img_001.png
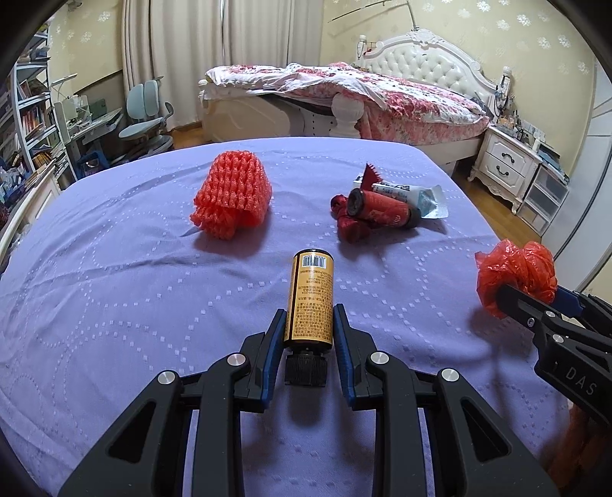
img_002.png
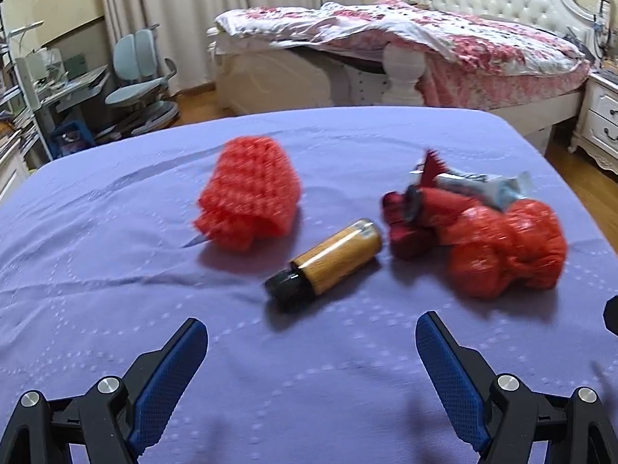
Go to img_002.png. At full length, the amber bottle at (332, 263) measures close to 7cm.
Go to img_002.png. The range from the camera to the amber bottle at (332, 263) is 16cm.
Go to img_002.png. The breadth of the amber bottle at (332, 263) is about 2cm.
